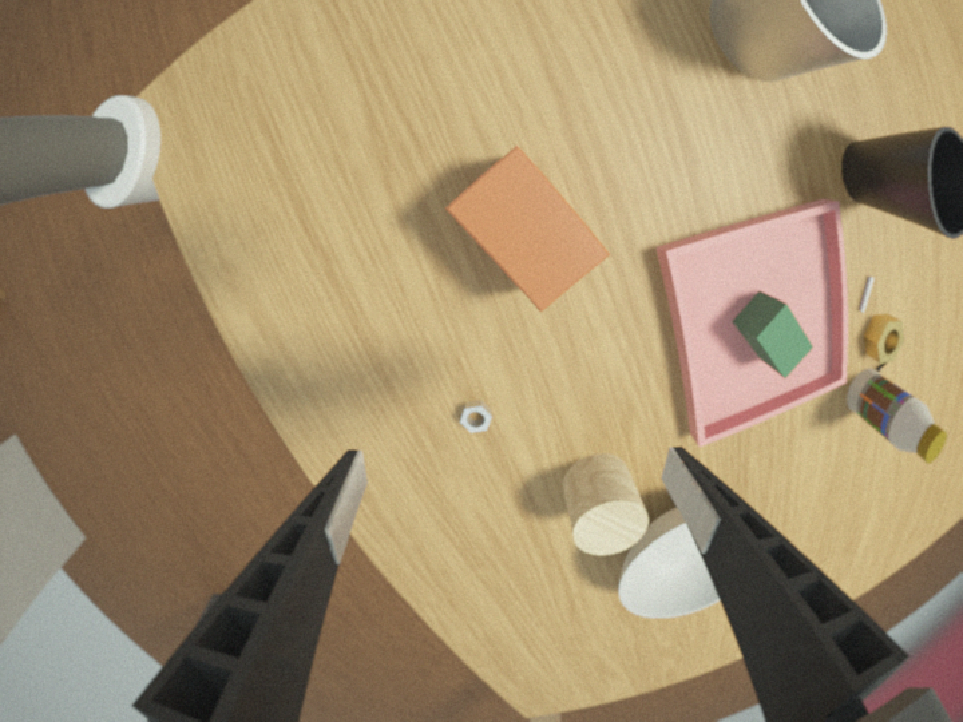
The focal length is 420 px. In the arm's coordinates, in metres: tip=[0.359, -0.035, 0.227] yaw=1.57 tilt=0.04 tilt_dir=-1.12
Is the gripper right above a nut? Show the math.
Nut: pixel (476, 424)
Going straight down, the gripper lands at: (507, 325)
Error right in the picture ≈ -0.020 m
Error up in the picture ≈ -0.071 m
Picture right, in the arm's axes = (cos(yaw), sin(yaw)) = (cos(1.57), sin(1.57)) = (0.001, 1.000)
Picture up, in the arm's axes = (-sin(yaw), cos(yaw)) = (-1.000, 0.001)
Move = error right × picture right + error up × picture up = -0.020 × (0.001, 1.000) + (-0.071) × (-1.000, 0.001) = (0.071, -0.020) m
New position = tip + move = (0.359, -0.035) + (0.071, -0.020) = (0.430, -0.055) m
Distance to move = √(0.071² + (-0.020)²) = 0.074 m
Lined up (within 0.02 m)? 0.074 ≥ 0.02, so no
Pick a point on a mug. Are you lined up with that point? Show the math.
Mug: pixel (796, 35)
Going straight down, the gripper lands at: (507, 325)
Error right in the picture ≈ 0.149 m
Error up in the picture ≈ 0.192 m
Picture right, in the arm's axes = (cos(yaw), sin(yaw)) = (cos(1.57), sin(1.57)) = (0.001, 1.000)
Picture up, in the arm's axes = (-sin(yaw), cos(yaw)) = (-1.000, 0.001)
Move = error right × picture right + error up × picture up = 0.149 × (0.001, 1.000) + 0.192 × (-1.000, 0.001) = (-0.192, 0.149) m
New position = tip + move = (0.359, -0.035) + (-0.192, 0.149) = (0.167, 0.114) m
Distance to move = √((-0.192)² + 0.149²) = 0.243 m
Lined up (within 0.02 m)? 0.243 ≥ 0.02, so no
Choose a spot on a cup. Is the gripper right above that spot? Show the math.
Cup: pixel (903, 179)
Going straight down, the gripper lands at: (507, 325)
Error right in the picture ≈ 0.249 m
Error up in the picture ≈ 0.132 m
Picture right, in the arm's axes = (cos(yaw), sin(yaw)) = (cos(1.57), sin(1.57)) = (0.001, 1.000)
Picture up, in the arm's axes = (-sin(yaw), cos(yaw)) = (-1.000, 0.001)
Move = error right × picture right + error up × picture up = 0.249 × (0.001, 1.000) + 0.132 × (-1.000, 0.001) = (-0.132, 0.249) m
New position = tip + move = (0.359, -0.035) + (-0.132, 0.249) = (0.227, 0.214) m
Distance to move = √((-0.132)² + 0.249²) = 0.282 m
Lined up (within 0.02 m)? 0.282 ≥ 0.02, so no
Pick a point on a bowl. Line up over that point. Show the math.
Bowl: pixel (665, 571)
Going straight down, the gripper lands at: (507, 325)
Error right in the picture ≈ 0.165 m
Error up in the picture ≈ -0.243 m
Picture right, in the arm's axes = (cos(yaw), sin(yaw)) = (cos(1.57), sin(1.57)) = (0.001, 1.000)
Picture up, in the arm's axes = (-sin(yaw), cos(yaw)) = (-1.000, 0.001)
Move = error right × picture right + error up × picture up = 0.165 × (0.001, 1.000) + (-0.243) × (-1.000, 0.001) = (0.243, 0.165) m
New position = tip + move = (0.359, -0.035) + (0.243, 0.165) = (0.602, 0.130) m
Distance to move = √(0.243² + 0.165²) = 0.294 m
Lined up to begin with (within 0.02 m)? 0.294 ≥ 0.02, so no
